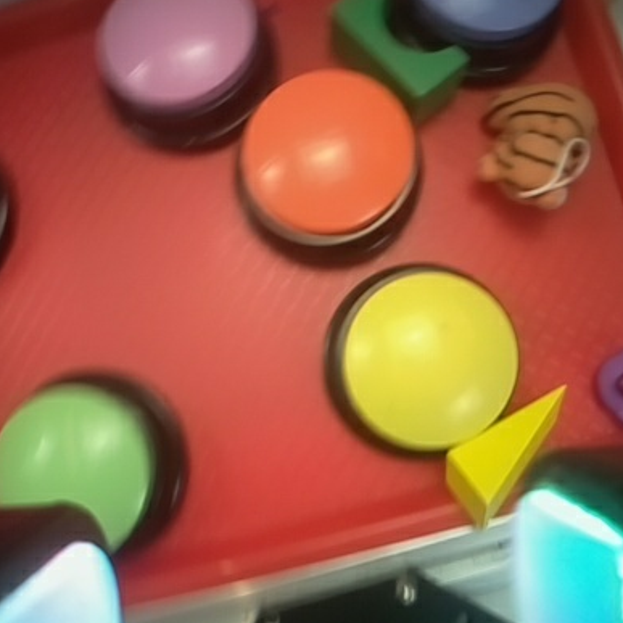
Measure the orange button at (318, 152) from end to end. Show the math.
True size ≈ 7.5 cm
Opposite edges: (242, 152), (416, 152)
Size in pixels = 416 - 242 = 174 px
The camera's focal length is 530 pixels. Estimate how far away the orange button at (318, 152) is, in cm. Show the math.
Distance = focal length × true size / size in pixels = 530 × 7.5 / 174 = 22.8 cm
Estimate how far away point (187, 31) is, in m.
0.234
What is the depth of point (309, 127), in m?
0.224
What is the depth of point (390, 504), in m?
0.244
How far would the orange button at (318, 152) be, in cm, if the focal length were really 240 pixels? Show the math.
Distance = focal length × true size / size in pixels = 240 × 7.5 / 174 = 10.3 cm
